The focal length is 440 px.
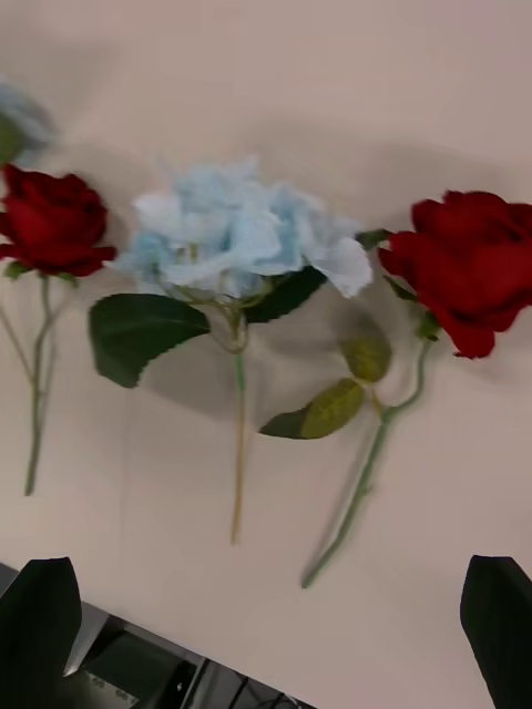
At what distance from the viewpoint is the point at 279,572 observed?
0.359 metres

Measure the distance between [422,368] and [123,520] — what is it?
30.2 centimetres

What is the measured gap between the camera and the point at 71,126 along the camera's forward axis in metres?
0.343

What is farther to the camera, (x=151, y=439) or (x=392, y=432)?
(x=151, y=439)

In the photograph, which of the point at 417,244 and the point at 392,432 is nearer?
the point at 417,244

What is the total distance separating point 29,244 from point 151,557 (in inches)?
11.49

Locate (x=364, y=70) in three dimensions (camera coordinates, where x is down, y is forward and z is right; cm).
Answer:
(-17.7, 26.6, 6.4)

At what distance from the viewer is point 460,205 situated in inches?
8.48

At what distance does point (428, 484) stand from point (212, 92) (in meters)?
0.312

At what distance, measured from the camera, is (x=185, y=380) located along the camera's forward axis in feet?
1.159

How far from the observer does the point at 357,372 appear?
301 millimetres

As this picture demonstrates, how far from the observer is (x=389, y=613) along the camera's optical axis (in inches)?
13.07

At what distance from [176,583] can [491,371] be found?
325 mm

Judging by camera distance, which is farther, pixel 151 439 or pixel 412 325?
pixel 151 439

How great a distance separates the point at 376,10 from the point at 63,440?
0.415 metres

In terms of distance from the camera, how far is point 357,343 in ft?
0.967

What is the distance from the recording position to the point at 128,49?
31.5cm

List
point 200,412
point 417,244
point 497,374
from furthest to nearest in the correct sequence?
point 200,412, point 497,374, point 417,244

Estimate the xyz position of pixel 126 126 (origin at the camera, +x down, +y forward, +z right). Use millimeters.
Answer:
(-174, 327, -101)

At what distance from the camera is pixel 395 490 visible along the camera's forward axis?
312 millimetres

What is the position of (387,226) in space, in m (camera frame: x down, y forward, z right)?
(-0.083, 0.279, 0.081)

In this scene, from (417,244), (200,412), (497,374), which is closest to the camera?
(417,244)

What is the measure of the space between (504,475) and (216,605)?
0.269 metres
